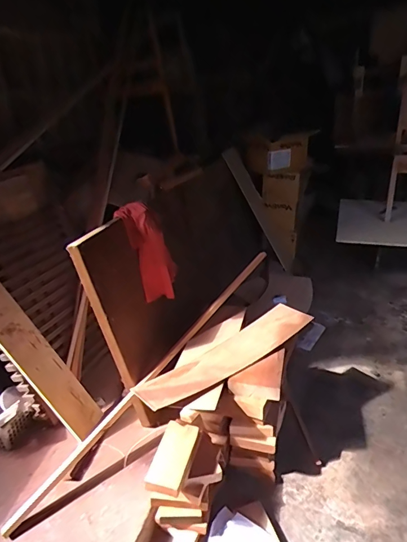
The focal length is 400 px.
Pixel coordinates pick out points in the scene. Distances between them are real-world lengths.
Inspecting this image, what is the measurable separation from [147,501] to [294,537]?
0.47m

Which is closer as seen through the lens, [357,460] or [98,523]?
[98,523]

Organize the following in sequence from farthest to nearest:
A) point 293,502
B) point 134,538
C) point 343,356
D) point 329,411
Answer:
point 343,356 > point 329,411 > point 293,502 > point 134,538

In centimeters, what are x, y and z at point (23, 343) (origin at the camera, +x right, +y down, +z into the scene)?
(-63.9, 26.0, 141.7)

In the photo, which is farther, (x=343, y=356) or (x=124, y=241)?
(x=343, y=356)

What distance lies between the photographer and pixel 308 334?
214.1 centimetres

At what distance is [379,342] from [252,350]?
96.9 cm

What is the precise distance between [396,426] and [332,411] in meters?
0.25

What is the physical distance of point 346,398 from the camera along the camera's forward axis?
1.77m

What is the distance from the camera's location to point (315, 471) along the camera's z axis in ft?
4.69

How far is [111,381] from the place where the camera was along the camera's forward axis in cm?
170.1

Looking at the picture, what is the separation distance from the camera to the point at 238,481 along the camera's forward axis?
138.6 centimetres

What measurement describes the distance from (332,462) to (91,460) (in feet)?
2.88

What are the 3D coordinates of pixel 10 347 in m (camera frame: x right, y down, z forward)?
(-0.668, 0.266, 1.377)

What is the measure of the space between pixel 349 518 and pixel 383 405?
0.53m

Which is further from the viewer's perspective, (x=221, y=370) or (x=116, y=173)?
(x=116, y=173)

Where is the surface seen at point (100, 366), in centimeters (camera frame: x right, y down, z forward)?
(-45.9, 42.6, 177.5)

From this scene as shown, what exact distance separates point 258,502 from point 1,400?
101.7 centimetres

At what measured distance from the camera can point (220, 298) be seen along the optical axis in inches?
66.09

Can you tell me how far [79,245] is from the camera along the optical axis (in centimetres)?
130.3

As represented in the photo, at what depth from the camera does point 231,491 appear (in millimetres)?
1364

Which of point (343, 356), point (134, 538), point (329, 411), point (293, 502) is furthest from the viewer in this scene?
point (343, 356)

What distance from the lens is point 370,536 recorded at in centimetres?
123.9
